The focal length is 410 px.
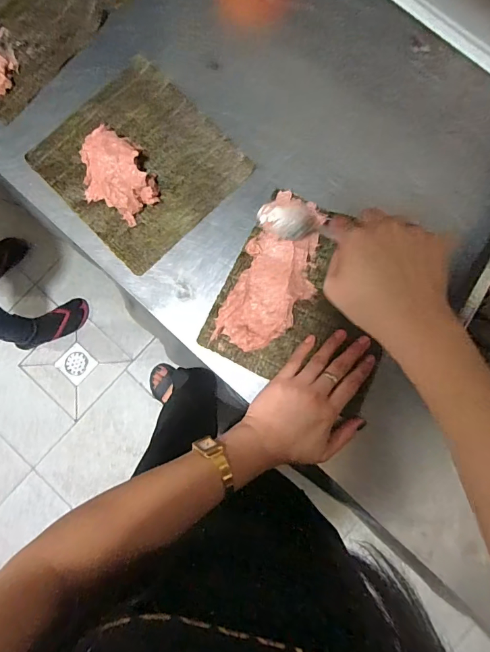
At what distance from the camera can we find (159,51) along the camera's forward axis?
48.6 centimetres

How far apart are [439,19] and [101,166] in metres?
0.451

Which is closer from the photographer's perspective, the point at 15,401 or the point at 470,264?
the point at 470,264

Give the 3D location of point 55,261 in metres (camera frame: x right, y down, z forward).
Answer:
(-0.612, -0.209, 1.259)

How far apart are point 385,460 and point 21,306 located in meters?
1.104

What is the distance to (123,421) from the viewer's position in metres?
1.212

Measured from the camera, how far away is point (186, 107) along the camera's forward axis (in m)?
0.479

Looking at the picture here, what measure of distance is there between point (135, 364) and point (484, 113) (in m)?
1.026

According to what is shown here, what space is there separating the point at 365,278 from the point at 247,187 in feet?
0.732

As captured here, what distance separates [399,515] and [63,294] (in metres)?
1.097

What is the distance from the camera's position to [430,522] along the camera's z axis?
1.521ft

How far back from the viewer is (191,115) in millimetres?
478

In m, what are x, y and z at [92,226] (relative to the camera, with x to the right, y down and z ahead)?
(-0.176, -0.115, 0.454)

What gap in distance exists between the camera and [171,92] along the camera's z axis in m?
0.481

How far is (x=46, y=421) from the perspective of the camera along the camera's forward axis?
1.195 meters

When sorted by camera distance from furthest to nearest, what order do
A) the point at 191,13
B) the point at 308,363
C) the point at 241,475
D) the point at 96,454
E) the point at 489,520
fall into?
1. the point at 96,454
2. the point at 191,13
3. the point at 308,363
4. the point at 241,475
5. the point at 489,520

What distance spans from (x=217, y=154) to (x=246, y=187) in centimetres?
5.3

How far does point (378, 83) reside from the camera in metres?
0.514

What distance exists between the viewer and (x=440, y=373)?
0.305m

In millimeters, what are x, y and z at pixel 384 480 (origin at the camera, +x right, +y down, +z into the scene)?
(153, 173, 495)

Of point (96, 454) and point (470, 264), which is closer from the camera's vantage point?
point (470, 264)

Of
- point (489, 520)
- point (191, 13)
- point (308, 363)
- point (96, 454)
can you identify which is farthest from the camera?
point (96, 454)

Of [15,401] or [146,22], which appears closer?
[146,22]
